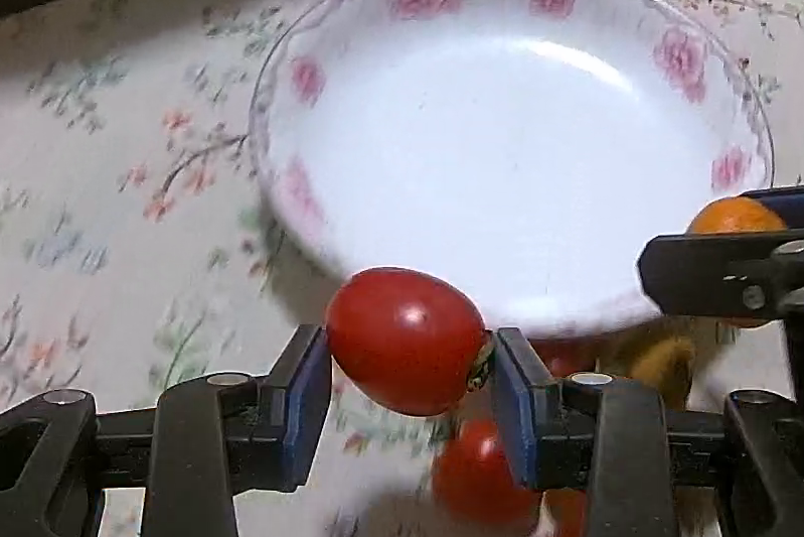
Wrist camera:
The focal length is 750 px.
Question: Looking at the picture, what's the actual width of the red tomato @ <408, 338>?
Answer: 3.1 cm

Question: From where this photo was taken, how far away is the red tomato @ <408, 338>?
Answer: 13.8 cm

